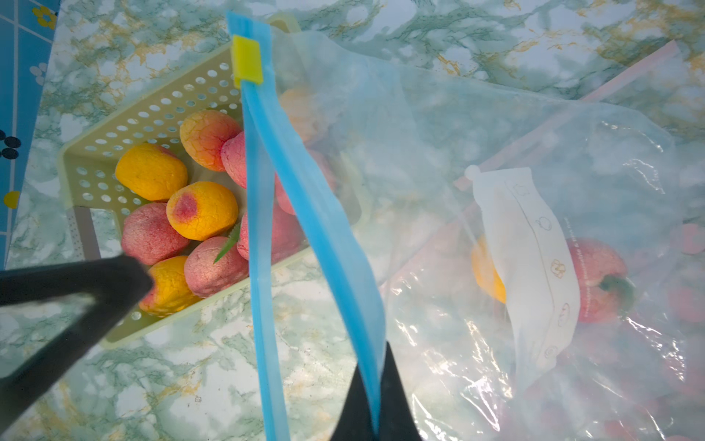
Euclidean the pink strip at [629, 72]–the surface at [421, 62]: 22.3 cm
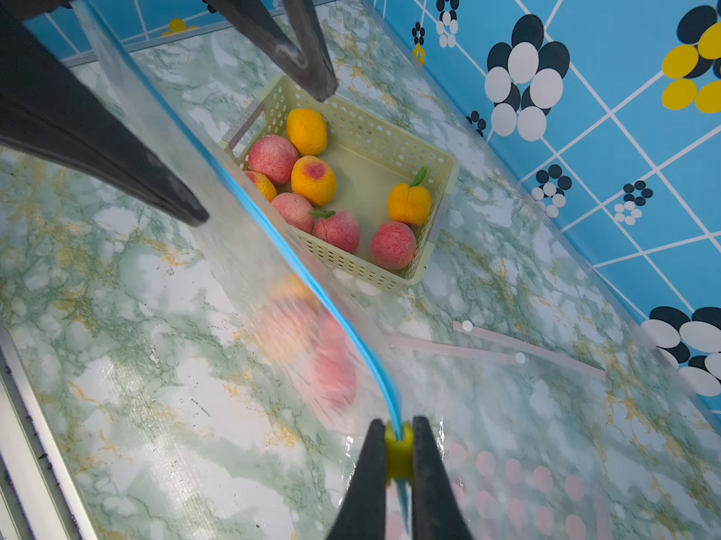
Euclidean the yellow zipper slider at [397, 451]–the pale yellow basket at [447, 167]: 42.7 cm
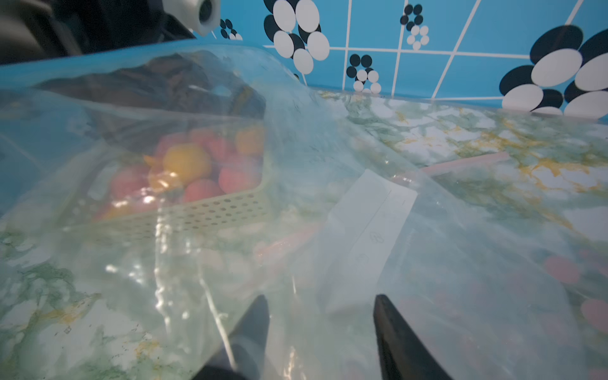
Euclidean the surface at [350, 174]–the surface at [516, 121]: 30.5 cm
